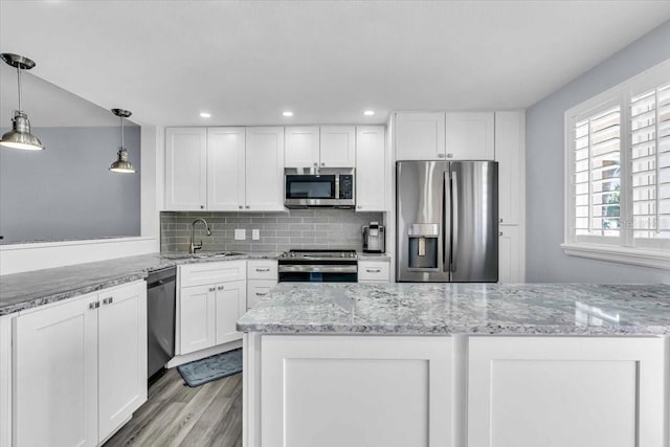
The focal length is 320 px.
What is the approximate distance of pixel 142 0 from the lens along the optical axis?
5.12ft

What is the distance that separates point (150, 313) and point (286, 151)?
2050mm

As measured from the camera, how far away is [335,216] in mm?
3857

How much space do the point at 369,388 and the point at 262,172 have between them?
289 centimetres

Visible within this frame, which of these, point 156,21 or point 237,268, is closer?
point 156,21

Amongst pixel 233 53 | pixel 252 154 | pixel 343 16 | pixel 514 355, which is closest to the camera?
pixel 514 355

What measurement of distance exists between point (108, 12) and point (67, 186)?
321 cm

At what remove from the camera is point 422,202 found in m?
3.06

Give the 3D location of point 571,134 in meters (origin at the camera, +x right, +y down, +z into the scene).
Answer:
(1.79, -0.67, 2.44)

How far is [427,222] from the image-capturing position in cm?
305

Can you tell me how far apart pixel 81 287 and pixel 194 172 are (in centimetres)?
219

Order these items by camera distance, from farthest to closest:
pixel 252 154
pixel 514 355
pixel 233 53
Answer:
pixel 252 154 > pixel 233 53 > pixel 514 355

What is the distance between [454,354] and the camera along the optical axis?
1.07 m

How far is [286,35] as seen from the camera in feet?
6.07

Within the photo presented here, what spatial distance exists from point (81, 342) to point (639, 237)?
3.08m

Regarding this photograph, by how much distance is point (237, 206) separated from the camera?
11.7 ft

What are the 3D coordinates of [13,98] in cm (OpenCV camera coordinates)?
(-308, -119, 309)

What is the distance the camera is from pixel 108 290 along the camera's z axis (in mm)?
1799

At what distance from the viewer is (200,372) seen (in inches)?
109

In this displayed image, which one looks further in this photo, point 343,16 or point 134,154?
point 134,154

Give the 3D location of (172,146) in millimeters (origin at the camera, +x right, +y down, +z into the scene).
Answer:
(-1816, -864, 3596)

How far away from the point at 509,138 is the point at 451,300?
242 cm

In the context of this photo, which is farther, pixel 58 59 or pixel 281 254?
pixel 281 254
